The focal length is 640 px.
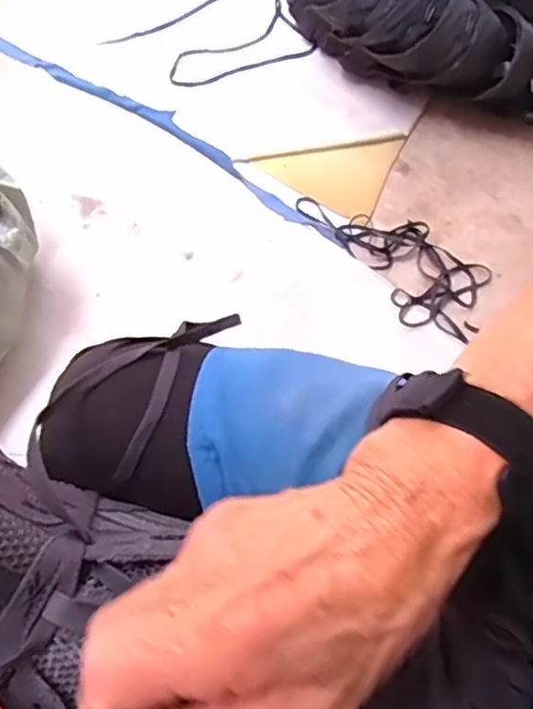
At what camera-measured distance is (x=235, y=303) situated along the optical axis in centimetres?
92.6

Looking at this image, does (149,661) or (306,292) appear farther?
(306,292)

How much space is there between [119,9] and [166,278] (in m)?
0.62

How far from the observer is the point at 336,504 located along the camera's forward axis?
223 millimetres

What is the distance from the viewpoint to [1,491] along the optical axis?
277 millimetres

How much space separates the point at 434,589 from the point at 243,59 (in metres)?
1.12

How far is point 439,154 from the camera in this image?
108.9cm

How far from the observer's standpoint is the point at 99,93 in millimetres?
1055

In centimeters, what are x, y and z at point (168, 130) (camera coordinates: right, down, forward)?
(-16.2, -36.9, 104.0)

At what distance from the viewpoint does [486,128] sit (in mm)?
1111

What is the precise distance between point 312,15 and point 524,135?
433 millimetres

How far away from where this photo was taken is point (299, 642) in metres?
0.19

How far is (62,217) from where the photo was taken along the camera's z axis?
946 millimetres

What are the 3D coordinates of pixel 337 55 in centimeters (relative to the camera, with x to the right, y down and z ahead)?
(12.8, -54.0, 113.0)

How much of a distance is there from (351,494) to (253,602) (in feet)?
0.17

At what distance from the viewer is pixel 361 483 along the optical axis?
22.8 cm

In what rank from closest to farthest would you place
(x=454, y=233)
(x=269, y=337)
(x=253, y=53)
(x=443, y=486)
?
(x=443, y=486), (x=269, y=337), (x=454, y=233), (x=253, y=53)

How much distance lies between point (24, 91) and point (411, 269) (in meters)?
0.71

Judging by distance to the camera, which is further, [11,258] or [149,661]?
[11,258]

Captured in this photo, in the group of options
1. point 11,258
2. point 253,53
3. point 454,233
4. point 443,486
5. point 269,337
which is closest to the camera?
point 443,486

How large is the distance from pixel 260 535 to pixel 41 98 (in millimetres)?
1050

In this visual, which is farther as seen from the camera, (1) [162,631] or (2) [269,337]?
(2) [269,337]

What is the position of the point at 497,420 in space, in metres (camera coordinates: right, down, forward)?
(0.081, 0.023, 0.227)
